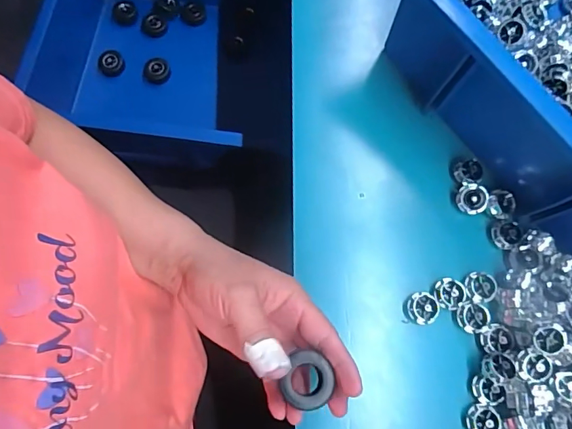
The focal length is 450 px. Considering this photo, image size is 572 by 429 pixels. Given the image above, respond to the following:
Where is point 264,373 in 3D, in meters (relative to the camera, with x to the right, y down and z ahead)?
(-0.014, 0.100, 0.278)

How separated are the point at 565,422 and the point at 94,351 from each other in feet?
1.123

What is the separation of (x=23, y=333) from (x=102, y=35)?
24.15 inches

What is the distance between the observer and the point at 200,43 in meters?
0.711

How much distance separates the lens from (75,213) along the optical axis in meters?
0.275

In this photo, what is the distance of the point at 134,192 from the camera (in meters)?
0.355

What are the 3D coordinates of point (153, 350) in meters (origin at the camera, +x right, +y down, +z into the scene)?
(-0.112, 0.115, 0.371)

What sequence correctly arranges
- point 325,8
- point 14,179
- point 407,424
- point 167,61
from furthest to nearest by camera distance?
point 167,61
point 325,8
point 407,424
point 14,179

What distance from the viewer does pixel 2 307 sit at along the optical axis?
8.51 inches

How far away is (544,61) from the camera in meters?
0.393

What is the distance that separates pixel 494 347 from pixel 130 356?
0.284 m

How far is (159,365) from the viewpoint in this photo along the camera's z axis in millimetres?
377

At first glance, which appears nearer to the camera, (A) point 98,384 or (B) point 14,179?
(B) point 14,179

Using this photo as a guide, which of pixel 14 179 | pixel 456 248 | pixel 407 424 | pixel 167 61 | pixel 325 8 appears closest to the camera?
pixel 14 179

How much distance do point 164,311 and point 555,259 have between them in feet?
1.103

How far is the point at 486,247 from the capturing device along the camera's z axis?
391mm

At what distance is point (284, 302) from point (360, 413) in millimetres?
121

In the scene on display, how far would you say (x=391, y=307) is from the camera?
37.1 centimetres

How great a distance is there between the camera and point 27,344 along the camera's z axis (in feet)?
0.731

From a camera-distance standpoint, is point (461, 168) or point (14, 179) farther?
point (461, 168)

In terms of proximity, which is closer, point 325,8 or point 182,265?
point 182,265

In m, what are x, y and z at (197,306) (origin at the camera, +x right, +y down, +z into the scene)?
(-0.063, 0.066, 0.314)

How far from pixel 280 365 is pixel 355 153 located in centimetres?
21.3
